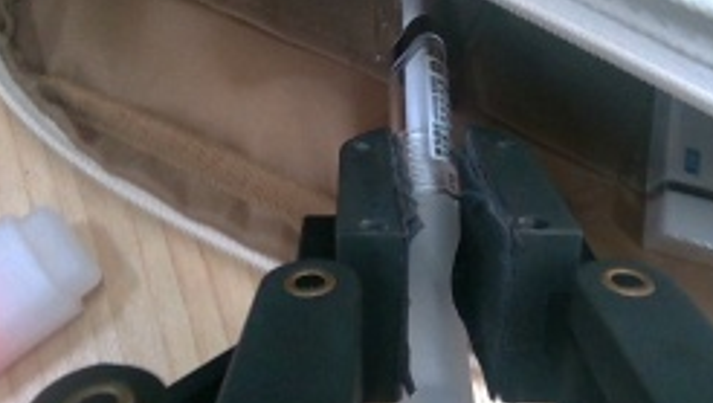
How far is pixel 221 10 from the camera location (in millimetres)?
154

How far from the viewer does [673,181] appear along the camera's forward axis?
0.128m

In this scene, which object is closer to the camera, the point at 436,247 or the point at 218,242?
the point at 436,247

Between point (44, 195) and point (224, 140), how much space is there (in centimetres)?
4.4

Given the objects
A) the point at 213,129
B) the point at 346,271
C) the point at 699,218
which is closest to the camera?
the point at 346,271

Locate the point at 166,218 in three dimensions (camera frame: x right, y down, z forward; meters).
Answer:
(-0.043, 0.004, 0.145)

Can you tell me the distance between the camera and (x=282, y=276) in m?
0.073

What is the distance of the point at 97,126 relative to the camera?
5.77 inches

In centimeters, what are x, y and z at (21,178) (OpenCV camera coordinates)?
(-7.9, -0.6, 15.0)

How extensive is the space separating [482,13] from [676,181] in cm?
6.0

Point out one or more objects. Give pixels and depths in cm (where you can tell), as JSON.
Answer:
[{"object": "clear pen", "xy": [427, 108]}, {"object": "white eraser", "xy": [699, 184], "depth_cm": 12.7}]

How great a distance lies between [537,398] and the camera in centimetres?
8.0

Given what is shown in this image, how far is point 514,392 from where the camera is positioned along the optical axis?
0.080m

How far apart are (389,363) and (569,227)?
0.027 metres

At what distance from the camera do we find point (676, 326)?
0.205ft

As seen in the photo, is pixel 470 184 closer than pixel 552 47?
Yes

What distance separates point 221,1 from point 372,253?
103 millimetres

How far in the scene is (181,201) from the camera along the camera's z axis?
0.144m
